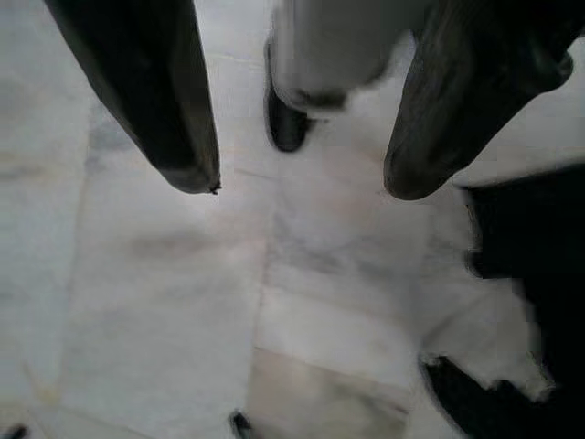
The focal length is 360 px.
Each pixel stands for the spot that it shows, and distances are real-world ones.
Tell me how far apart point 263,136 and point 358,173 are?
6.59 inches

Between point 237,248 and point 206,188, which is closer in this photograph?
point 206,188

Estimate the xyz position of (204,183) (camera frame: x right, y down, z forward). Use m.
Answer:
(-0.023, -0.012, 0.096)

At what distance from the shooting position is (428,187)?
96mm

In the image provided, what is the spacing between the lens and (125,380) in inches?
24.27

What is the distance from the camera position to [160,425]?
625 millimetres

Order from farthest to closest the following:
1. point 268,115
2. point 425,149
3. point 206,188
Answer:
point 268,115, point 206,188, point 425,149

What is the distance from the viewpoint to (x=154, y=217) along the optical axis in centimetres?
59.4

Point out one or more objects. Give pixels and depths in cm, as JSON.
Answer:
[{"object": "white floor", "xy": [165, 303], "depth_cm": 60.7}]

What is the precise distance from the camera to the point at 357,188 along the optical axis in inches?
24.03

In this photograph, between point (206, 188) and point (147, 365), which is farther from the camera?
point (147, 365)

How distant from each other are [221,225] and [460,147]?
0.549 meters

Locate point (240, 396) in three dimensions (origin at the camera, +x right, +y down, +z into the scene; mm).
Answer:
(-90, 290, 627)

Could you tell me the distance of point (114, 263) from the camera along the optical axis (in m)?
0.599

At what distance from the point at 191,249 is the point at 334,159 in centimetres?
27.7

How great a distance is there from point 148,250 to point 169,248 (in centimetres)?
3.4

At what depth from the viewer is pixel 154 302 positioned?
60.7 cm

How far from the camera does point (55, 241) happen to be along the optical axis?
590mm
